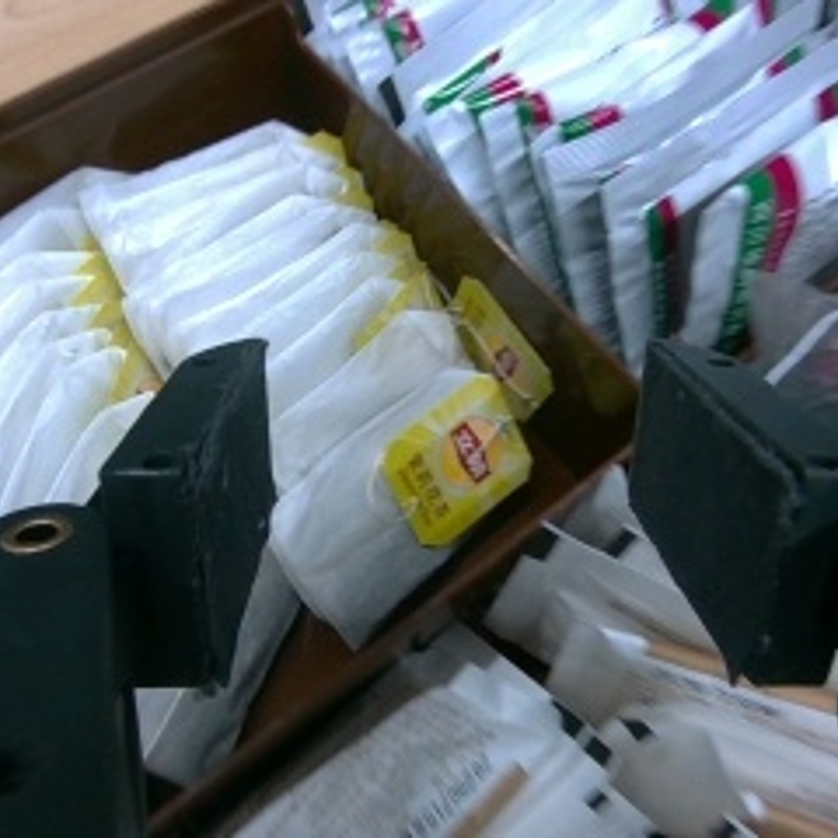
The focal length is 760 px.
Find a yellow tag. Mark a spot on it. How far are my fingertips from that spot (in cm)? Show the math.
Where the fingertips would meet: at (469, 432), depth ≈ 11.2 cm
Yellow tag: at (455, 462), depth ≈ 15.9 cm
Forward = object depth - fingertip depth = 15.9 - 11.2 = 4.7 cm
Right of the fingertips ≈ 0.1 cm
Down from the fingertips ≈ 0.7 cm
Straight-line distance = sqrt(forward^2 + right^2 + down^2) = sqrt(4.7^2 + 0.1^2 + 0.7^2) = 4.8 cm
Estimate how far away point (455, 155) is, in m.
0.16
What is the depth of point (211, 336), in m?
0.15
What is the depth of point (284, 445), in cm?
15.1
